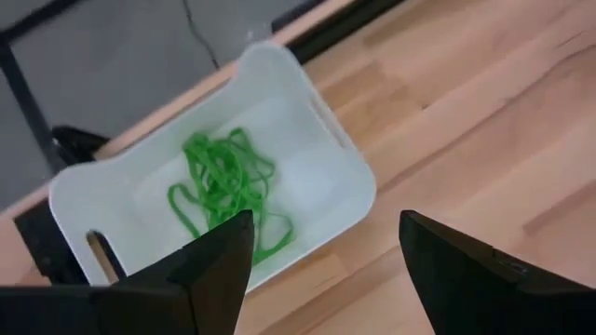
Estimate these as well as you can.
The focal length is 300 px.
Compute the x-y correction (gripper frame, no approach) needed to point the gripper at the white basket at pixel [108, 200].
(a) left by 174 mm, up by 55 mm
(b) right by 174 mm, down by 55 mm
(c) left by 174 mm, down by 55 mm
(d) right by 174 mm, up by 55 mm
c
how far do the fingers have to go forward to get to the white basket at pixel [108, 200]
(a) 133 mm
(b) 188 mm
a
